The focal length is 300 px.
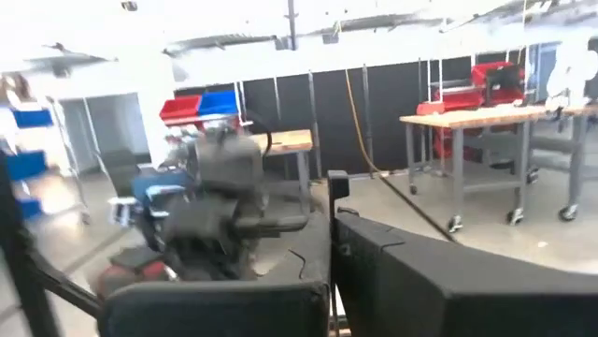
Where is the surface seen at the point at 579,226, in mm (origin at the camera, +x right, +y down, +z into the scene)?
(2524, 502, 2700)

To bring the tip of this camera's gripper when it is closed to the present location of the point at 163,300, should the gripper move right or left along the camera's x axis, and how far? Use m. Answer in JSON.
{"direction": "left", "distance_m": 0.027}

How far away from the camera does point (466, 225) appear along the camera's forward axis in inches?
116.43

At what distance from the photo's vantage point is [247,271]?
266 mm

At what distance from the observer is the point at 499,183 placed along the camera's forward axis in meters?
2.95

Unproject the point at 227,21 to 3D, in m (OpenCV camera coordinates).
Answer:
(-1.082, -2.206, 4.474)

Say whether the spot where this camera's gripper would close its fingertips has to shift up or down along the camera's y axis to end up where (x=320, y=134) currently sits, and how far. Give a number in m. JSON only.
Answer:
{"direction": "up", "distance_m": 0.580}

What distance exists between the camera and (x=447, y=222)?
3058 millimetres

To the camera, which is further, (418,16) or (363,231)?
(418,16)

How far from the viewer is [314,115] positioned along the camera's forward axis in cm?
469.5

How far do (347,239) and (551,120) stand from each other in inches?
137.20

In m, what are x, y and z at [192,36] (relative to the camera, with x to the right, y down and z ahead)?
(-1.680, -2.101, 4.704)

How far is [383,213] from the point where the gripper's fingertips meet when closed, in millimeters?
3499

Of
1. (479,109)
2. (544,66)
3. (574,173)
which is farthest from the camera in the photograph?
(544,66)

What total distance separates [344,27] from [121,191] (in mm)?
3808

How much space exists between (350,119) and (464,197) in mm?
1955

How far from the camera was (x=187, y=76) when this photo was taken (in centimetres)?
487.8

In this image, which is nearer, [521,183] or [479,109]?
[521,183]

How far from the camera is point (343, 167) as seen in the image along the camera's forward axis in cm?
480.9

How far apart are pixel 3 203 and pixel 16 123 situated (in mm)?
4216

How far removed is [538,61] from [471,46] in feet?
3.09

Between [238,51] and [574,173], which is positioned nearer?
[574,173]

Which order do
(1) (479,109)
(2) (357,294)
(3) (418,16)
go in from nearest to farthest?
(2) (357,294) → (1) (479,109) → (3) (418,16)

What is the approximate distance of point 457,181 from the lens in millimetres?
2864

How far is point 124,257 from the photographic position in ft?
7.45

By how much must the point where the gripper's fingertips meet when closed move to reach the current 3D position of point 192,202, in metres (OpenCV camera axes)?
(-0.101, 0.008, 0.142)

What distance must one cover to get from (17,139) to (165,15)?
245.7 centimetres
